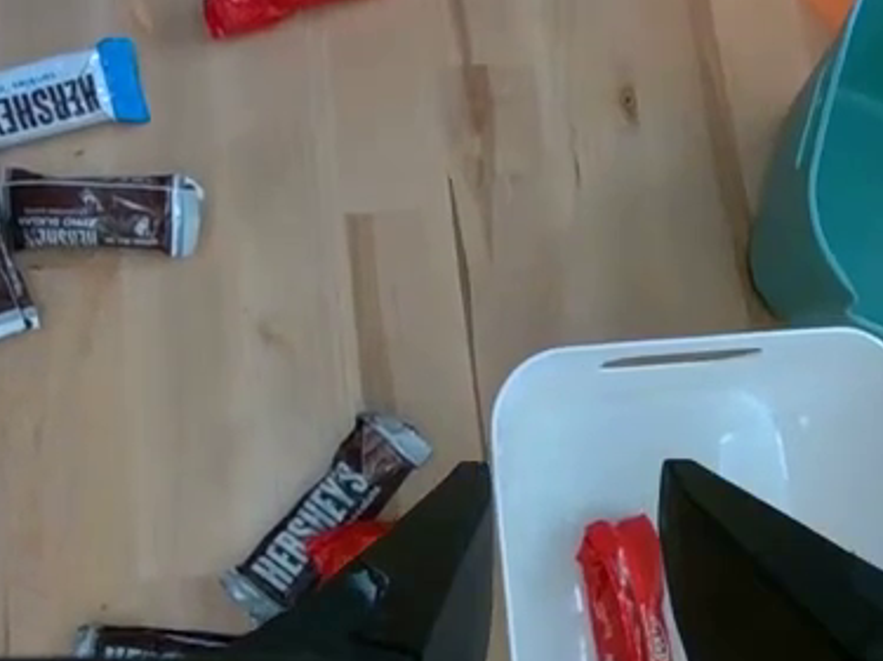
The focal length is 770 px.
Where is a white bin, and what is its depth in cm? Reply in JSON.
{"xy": [787, 408], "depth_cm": 30.9}
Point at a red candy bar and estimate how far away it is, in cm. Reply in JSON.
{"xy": [618, 556], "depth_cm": 28.2}
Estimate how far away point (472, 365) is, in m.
0.308
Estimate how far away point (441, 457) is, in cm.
30.0
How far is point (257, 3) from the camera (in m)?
0.307
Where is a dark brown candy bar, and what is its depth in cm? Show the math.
Pixel: (382, 450)
Endpoints: (243, 608), (404, 424)
Size in the image = sqrt((404 - 243)**2 + (608 - 424)**2) = 244 px
Actual size ~ 8.7 cm
Depth = focal length * actual size / size in the image = 770 * 8.7 / 244 = 27.5 cm
